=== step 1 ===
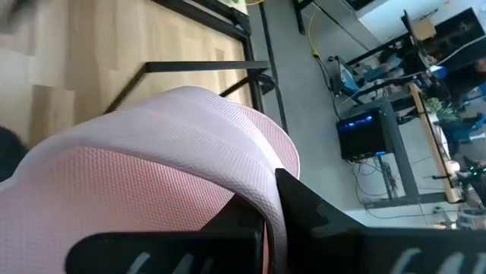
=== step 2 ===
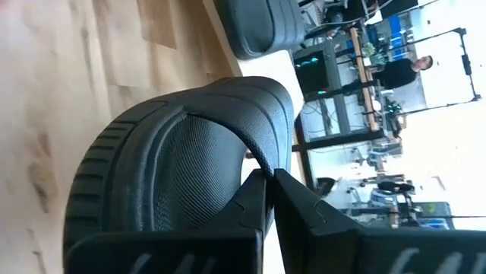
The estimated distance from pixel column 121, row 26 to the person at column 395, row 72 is 11.2 ft.
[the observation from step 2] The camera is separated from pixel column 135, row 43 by 0.8 ft.
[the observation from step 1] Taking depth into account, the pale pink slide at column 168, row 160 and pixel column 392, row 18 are 19.6 ft apart.
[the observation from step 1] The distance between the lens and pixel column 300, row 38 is 9.8 ft.
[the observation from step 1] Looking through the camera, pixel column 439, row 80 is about 9.0 ft away.
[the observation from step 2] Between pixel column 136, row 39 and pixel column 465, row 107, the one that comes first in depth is pixel column 136, row 39.
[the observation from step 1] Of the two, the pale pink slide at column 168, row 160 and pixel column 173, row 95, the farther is pixel column 173, row 95.
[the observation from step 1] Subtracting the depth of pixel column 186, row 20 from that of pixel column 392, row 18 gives 13.9 ft.
